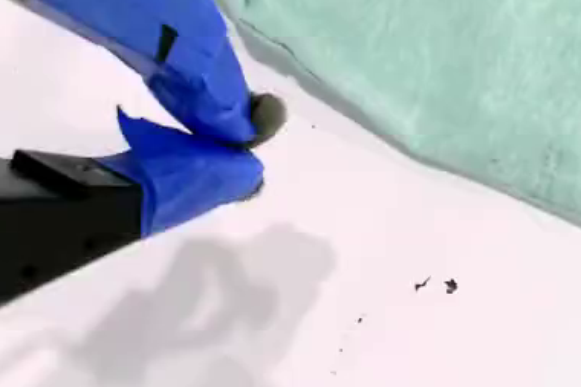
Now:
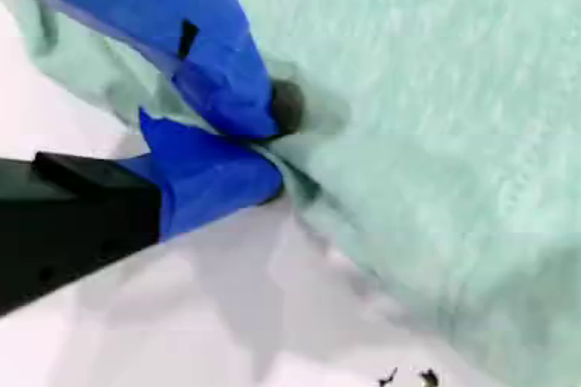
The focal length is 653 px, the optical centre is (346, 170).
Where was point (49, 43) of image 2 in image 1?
hidden
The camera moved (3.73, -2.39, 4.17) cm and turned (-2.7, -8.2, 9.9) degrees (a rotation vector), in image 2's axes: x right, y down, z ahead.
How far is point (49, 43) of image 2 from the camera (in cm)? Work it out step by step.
Match in image 1: hidden, so can't triangulate
Estimated depth ≈ 17.1 cm
